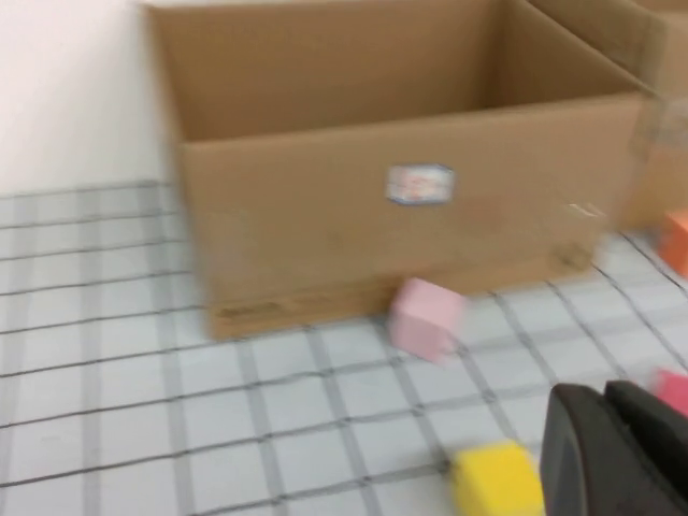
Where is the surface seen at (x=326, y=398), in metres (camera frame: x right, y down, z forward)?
(-0.009, 0.082, 0.405)

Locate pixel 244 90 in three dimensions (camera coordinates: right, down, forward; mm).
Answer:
(-79, -146, 540)

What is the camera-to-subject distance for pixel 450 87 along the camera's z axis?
60.0 centimetres

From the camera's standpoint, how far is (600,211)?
1.505ft

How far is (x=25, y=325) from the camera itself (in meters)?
0.443

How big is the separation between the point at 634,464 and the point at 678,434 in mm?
12

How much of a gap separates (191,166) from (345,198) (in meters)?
0.092

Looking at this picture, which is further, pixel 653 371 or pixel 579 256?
pixel 579 256

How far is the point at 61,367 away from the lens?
417 millimetres

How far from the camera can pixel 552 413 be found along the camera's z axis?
0.110 meters

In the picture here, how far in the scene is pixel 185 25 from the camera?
0.491 meters

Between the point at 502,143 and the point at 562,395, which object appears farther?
the point at 502,143

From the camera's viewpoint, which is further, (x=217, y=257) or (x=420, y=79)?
(x=420, y=79)

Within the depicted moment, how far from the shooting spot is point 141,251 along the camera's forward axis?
0.508m

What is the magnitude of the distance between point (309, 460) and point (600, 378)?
0.200 meters

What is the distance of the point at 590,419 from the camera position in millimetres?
96

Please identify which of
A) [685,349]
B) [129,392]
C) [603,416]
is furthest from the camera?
[685,349]

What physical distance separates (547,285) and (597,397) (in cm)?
40.9

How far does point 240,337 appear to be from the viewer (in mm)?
442

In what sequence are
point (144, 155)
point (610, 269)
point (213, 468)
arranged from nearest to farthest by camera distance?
1. point (213, 468)
2. point (610, 269)
3. point (144, 155)

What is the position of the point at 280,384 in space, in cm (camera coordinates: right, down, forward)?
(-3.8, 7.5, 41.3)

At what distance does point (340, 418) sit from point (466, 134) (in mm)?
185

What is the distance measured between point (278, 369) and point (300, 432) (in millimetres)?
51
